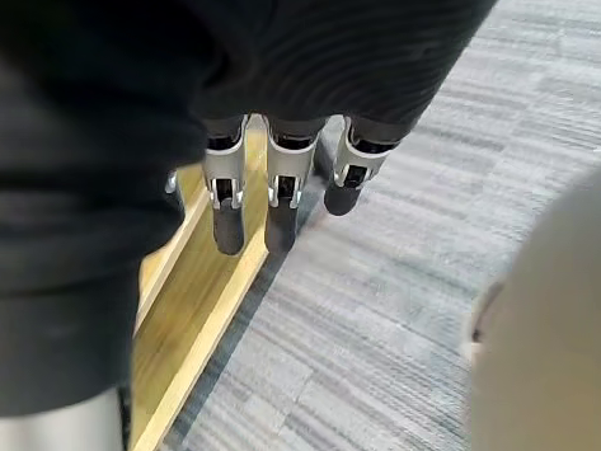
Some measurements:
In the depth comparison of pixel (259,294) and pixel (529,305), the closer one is pixel (529,305).
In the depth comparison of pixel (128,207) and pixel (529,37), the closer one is pixel (128,207).
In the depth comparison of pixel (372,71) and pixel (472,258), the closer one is pixel (372,71).
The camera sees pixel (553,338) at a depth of 14.1 centimeters.
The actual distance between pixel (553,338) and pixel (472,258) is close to 44.8 centimeters.
